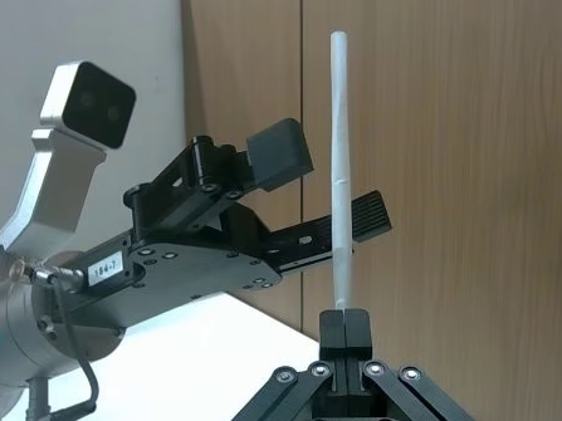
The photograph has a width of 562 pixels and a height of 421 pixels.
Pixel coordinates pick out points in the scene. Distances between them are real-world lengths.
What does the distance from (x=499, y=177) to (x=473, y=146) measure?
1.59 inches

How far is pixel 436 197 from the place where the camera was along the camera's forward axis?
1.658 ft

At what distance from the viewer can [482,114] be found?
0.449 m

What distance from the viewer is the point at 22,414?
1.833 feet

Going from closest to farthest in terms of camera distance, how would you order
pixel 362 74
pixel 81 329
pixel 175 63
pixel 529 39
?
pixel 81 329 < pixel 529 39 < pixel 362 74 < pixel 175 63

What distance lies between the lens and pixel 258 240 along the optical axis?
0.710 feet

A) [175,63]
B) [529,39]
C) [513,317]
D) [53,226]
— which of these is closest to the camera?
[53,226]

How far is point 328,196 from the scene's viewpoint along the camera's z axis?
64.3cm

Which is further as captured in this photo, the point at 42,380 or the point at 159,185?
the point at 42,380

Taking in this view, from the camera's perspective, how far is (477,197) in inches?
18.36

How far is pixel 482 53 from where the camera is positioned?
440 mm

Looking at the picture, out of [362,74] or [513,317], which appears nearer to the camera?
[513,317]

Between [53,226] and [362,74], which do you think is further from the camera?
[362,74]

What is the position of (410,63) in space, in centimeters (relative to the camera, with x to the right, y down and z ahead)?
(13.6, -15.4, 50.8)

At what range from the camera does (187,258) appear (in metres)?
0.191

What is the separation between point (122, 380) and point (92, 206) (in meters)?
0.346

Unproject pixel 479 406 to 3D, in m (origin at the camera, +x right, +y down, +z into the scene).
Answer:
(0.205, 0.203, 0.497)

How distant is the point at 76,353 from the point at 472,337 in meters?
0.397

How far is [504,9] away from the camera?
1.367ft

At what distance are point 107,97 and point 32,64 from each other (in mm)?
569

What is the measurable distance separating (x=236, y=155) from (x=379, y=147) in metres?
0.424

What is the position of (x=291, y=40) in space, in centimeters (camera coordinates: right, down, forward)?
(1.4, -22.6, 65.6)

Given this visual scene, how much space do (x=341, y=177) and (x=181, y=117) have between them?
788 millimetres
